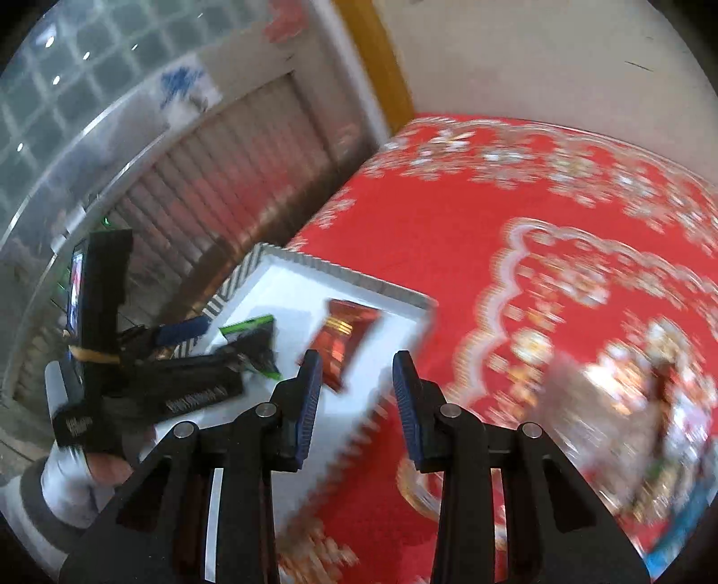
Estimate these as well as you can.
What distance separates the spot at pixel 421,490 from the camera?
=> 0.147 metres
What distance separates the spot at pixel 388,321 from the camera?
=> 0.230 metres
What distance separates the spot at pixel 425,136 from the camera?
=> 0.416 metres
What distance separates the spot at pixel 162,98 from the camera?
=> 0.190 metres
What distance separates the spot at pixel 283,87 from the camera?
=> 0.310 metres
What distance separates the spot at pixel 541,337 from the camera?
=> 0.174 metres
